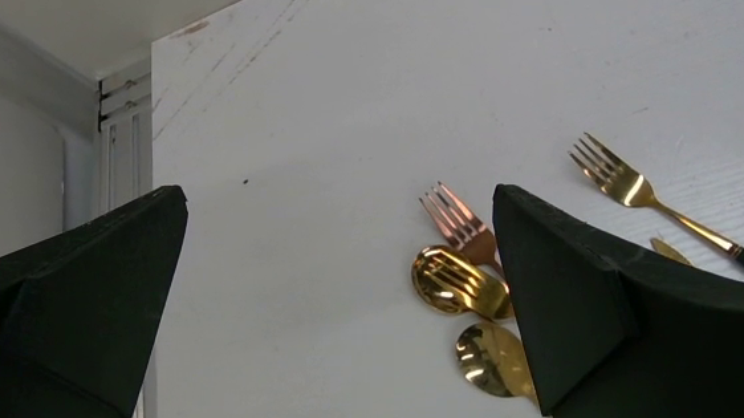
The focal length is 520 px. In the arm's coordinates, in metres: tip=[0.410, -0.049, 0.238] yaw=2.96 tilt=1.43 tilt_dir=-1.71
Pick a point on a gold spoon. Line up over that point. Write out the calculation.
Gold spoon: at (488, 350)
Where the gripper would land: (465, 332)
Gap right in the picture ≈ 0.013 m
Gap up in the picture ≈ -0.012 m
Picture right, in the arm's axes = (cos(yaw), sin(yaw)) = (cos(2.96), sin(2.96)) = (-0.984, 0.181)
Picture up, in the arm's axes = (-sin(yaw), cos(yaw)) = (-0.181, -0.984)
Move = gap right × picture right + gap up × picture up = 0.013 × (-0.984, 0.181) + (-0.012) × (-0.181, -0.984) = (-0.011, 0.014) m
New position = tip + move = (0.410, -0.049) + (-0.011, 0.014) = (0.399, -0.035) m
Distance to move = √((-0.011)² + 0.014²) = 0.018 m
Lined up before the move (within 0.02 m)? 0.018 < 0.02, so yes
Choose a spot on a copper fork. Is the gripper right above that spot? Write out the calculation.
Copper fork: at (459, 224)
Where the gripper would land: (465, 332)
Gap right in the picture ≈ 0.004 m
Gap up in the picture ≈ 0.070 m
Picture right, in the arm's axes = (cos(yaw), sin(yaw)) = (cos(2.96), sin(2.96)) = (-0.984, 0.181)
Picture up, in the arm's axes = (-sin(yaw), cos(yaw)) = (-0.181, -0.984)
Move = gap right × picture right + gap up × picture up = 0.004 × (-0.984, 0.181) + 0.070 × (-0.181, -0.984) = (-0.017, -0.068) m
New position = tip + move = (0.410, -0.049) + (-0.017, -0.068) = (0.393, -0.117) m
Distance to move = √((-0.017)² + (-0.068)²) = 0.070 m
Lined up (within 0.02 m)? 0.070 ≥ 0.02, so no
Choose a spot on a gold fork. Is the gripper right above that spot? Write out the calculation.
Gold fork: at (618, 179)
Where the gripper would land: (465, 332)
Gap right in the picture ≈ 0.110 m
Gap up in the picture ≈ 0.085 m
Picture right, in the arm's axes = (cos(yaw), sin(yaw)) = (cos(2.96), sin(2.96)) = (-0.984, 0.181)
Picture up, in the arm's axes = (-sin(yaw), cos(yaw)) = (-0.181, -0.984)
Move = gap right × picture right + gap up × picture up = 0.110 × (-0.984, 0.181) + 0.085 × (-0.181, -0.984) = (-0.124, -0.064) m
New position = tip + move = (0.410, -0.049) + (-0.124, -0.064) = (0.286, -0.113) m
Distance to move = √((-0.124)² + (-0.064)²) = 0.140 m
Lined up (within 0.02 m)? 0.140 ≥ 0.02, so no
